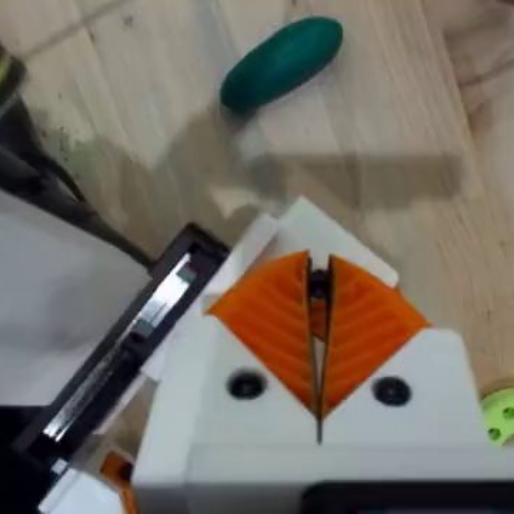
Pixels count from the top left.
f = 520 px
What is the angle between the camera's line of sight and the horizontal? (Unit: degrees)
81
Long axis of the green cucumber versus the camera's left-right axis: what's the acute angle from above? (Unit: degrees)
34
